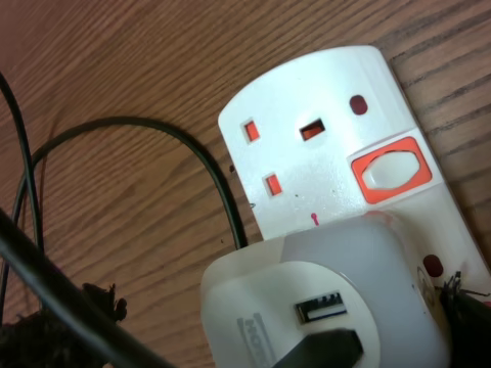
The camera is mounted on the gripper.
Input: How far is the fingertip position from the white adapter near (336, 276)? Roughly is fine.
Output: About 3 centimetres.
